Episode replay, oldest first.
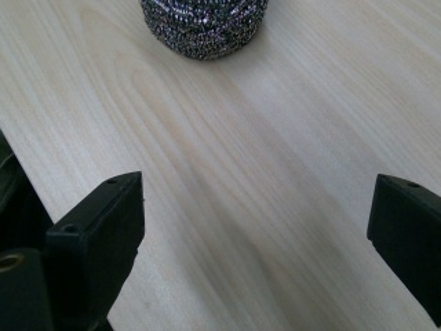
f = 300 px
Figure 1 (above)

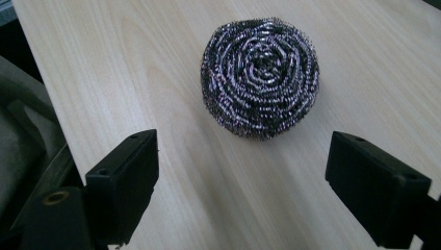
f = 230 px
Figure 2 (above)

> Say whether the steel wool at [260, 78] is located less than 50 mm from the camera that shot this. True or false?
False.
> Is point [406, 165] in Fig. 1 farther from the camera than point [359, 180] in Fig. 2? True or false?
True.
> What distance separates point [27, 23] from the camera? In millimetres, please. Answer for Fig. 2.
Roughly 162 mm.
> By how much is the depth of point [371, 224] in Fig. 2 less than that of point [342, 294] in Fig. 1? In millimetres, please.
49 mm.
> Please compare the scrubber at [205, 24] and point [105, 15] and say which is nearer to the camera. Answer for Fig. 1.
The scrubber at [205, 24].
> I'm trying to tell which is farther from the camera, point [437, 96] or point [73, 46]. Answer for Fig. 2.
Point [73, 46].
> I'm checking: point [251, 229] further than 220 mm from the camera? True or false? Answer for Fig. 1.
False.
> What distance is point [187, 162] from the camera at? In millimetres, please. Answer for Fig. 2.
Roughly 138 mm.
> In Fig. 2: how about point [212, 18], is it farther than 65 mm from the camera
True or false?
True.
